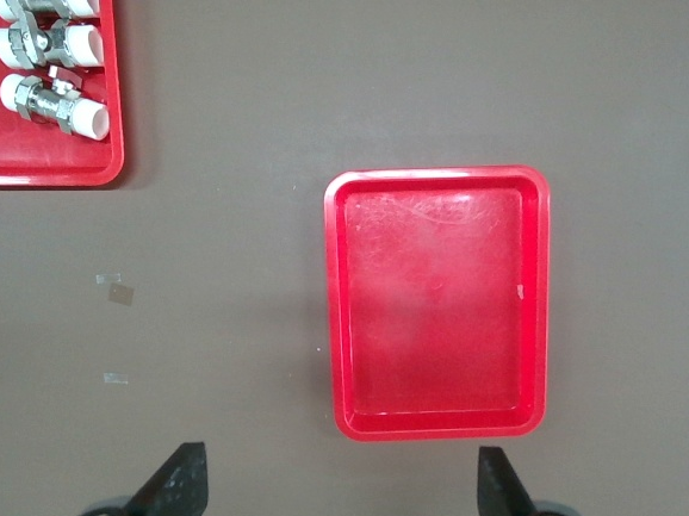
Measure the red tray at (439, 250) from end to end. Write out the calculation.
Actual size ~ 32.9 cm
Endpoints: (435, 169), (446, 436)
Apparent size = sqrt((446 - 435)**2 + (436 - 169)**2) = 267 px
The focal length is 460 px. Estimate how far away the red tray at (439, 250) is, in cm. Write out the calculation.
Distance from the camera = focal length * actual size / apparent size = 460 * 32.9 / 267 = 56.7 cm
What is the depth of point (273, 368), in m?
0.600
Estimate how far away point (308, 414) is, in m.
0.609
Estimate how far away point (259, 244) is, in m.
0.577
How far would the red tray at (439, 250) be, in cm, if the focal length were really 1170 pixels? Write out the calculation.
Distance from the camera = focal length * actual size / apparent size = 1170 * 32.9 / 267 = 144.2 cm
